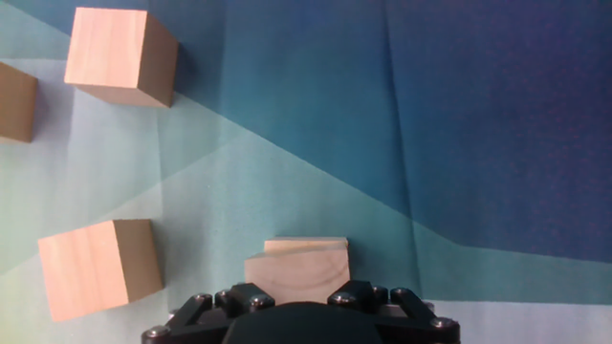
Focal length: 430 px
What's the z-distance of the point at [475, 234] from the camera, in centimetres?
The camera is 34.9cm from the point at [475, 234].
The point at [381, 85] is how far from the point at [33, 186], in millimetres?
Around 312mm.
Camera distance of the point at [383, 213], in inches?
About 14.0in.
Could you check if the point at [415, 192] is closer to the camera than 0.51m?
Yes.
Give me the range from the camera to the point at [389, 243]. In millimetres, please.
I'd say 352mm.
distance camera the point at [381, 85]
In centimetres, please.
Its depth is about 36.7cm.
